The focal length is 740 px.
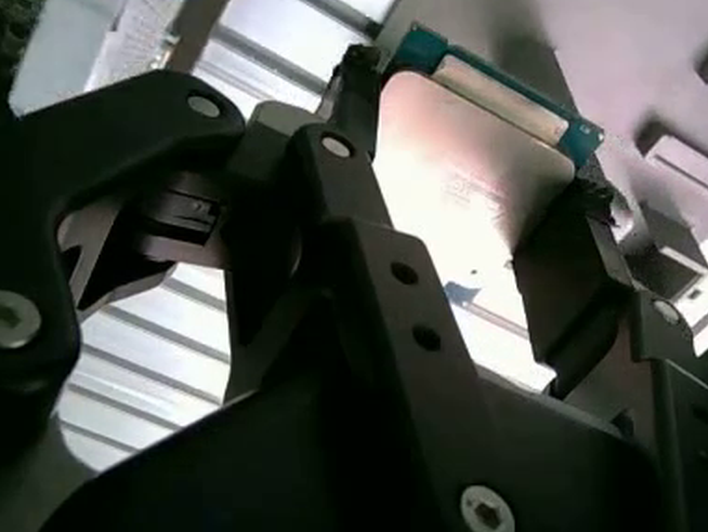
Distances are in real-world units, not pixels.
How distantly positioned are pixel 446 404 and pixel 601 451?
2.5 centimetres

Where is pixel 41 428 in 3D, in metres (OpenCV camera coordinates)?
(-0.028, 0.014, 0.069)

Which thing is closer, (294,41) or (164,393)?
(294,41)

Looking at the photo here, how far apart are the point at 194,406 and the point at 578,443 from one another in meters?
0.46

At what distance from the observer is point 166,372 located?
500 mm

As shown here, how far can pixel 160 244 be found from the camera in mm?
107

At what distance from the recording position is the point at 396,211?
148mm

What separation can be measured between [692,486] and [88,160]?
0.08 m

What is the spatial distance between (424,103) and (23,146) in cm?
7.6

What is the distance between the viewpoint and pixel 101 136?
0.09 m

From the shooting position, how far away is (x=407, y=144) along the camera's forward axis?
0.14 metres

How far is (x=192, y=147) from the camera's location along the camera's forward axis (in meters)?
0.10

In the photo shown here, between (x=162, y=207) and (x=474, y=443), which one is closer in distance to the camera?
(x=474, y=443)

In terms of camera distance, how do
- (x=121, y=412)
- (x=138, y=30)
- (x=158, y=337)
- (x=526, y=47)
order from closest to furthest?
(x=138, y=30) < (x=526, y=47) < (x=158, y=337) < (x=121, y=412)

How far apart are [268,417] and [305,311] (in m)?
0.02

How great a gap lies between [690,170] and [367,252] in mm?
332

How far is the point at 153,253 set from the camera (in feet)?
0.35

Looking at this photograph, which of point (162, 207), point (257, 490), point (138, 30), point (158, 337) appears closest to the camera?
point (257, 490)

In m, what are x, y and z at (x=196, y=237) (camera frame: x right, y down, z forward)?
(-0.023, -0.004, 0.109)

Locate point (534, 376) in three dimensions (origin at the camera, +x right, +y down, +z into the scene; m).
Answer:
(0.119, 0.072, 0.486)

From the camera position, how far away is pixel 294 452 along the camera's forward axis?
0.234ft

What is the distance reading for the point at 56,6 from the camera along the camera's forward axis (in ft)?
0.58

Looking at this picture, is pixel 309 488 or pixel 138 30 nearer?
pixel 309 488
